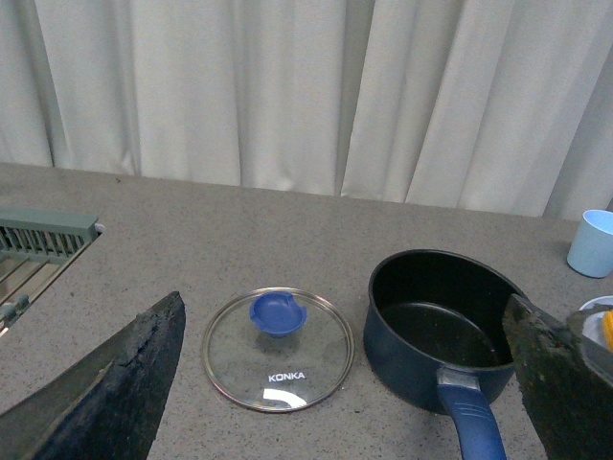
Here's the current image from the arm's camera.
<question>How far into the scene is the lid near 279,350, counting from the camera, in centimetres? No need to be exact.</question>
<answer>42 cm.</answer>
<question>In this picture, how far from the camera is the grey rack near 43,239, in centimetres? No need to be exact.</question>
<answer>62 cm.</answer>
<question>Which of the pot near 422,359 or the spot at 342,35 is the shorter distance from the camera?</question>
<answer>The pot near 422,359.</answer>
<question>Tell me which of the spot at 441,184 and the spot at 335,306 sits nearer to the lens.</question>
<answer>The spot at 335,306.</answer>
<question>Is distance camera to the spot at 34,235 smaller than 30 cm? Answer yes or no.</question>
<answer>No.</answer>
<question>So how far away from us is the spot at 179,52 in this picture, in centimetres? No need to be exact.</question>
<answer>62 cm.</answer>
